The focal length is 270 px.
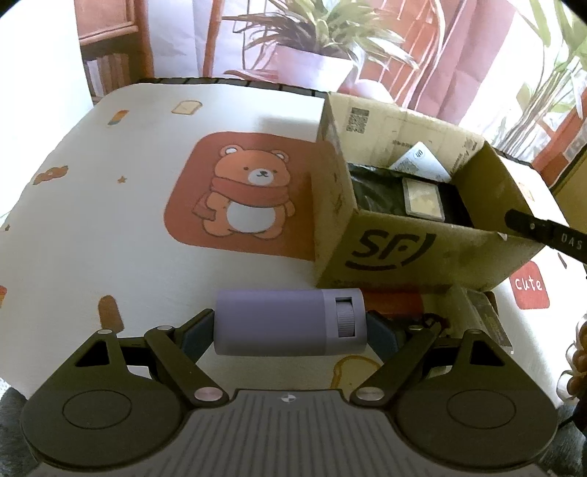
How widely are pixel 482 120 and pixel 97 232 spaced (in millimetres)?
675

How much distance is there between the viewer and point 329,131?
0.657ft

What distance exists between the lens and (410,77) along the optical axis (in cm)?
39.3

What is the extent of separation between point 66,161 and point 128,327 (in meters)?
0.269

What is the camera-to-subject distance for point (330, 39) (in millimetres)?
359

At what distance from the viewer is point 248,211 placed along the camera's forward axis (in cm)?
25.7

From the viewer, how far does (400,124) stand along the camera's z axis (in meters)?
0.237

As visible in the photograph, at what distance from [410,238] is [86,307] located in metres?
0.250

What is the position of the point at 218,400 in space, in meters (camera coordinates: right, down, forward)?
(-0.017, 0.036, 0.057)

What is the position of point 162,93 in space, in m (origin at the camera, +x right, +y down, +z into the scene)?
(-0.214, -0.262, 0.376)

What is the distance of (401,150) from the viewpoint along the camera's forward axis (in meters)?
0.260

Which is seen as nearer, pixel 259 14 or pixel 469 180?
pixel 469 180

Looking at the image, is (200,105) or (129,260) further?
(200,105)

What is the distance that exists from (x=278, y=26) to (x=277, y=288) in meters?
0.424

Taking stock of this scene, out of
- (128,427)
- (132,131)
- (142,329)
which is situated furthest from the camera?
(132,131)

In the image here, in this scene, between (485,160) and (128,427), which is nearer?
(128,427)

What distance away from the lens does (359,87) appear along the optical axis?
43.2cm

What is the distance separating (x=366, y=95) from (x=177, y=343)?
51.0 cm

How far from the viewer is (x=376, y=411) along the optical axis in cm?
5.3

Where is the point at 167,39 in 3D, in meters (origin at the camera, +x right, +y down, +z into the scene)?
(-0.225, -0.388, 0.362)

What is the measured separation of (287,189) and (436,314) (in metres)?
0.185

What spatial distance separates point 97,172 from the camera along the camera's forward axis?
10.33 inches

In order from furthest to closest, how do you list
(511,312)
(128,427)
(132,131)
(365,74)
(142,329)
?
(365,74) → (132,131) → (511,312) → (142,329) → (128,427)
